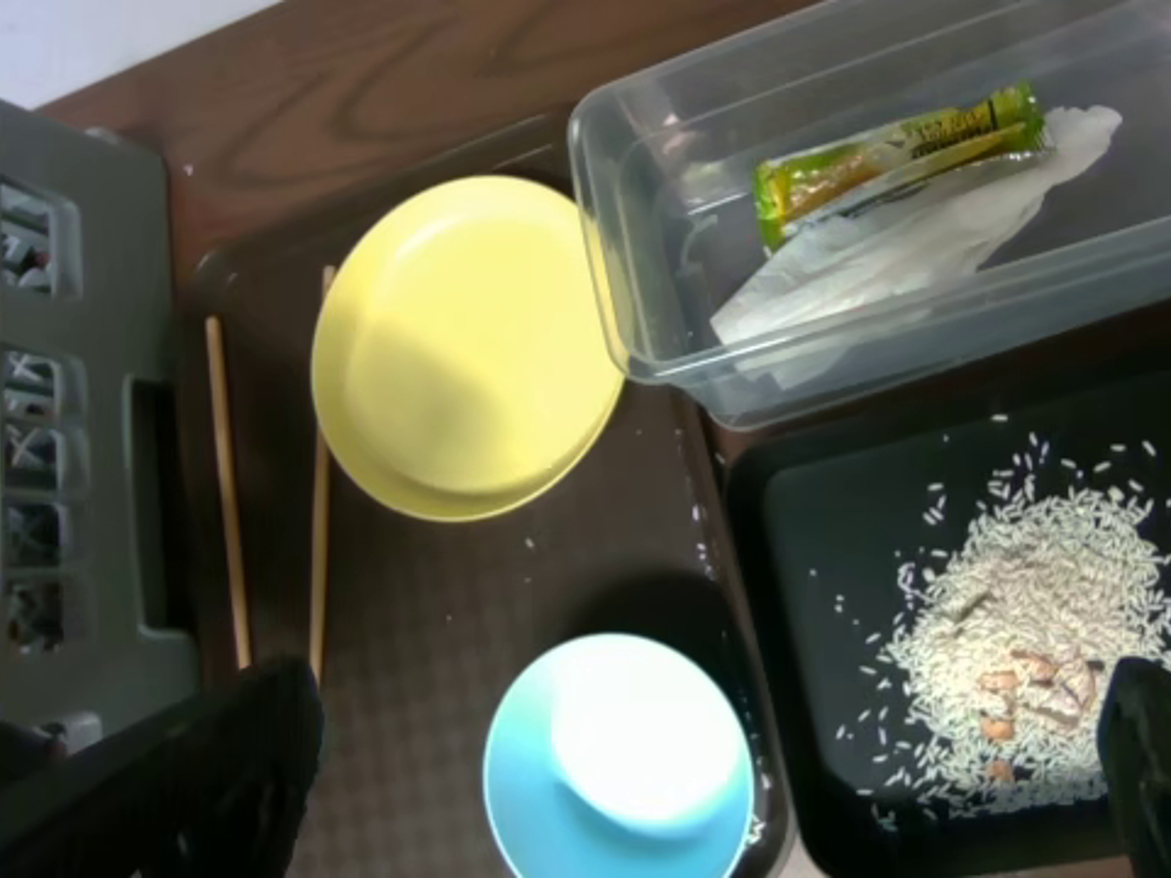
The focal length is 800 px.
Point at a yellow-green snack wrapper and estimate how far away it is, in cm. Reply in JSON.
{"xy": [818, 181], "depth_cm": 37.4}
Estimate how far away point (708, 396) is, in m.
0.352
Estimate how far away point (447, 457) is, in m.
0.425
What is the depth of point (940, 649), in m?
0.350
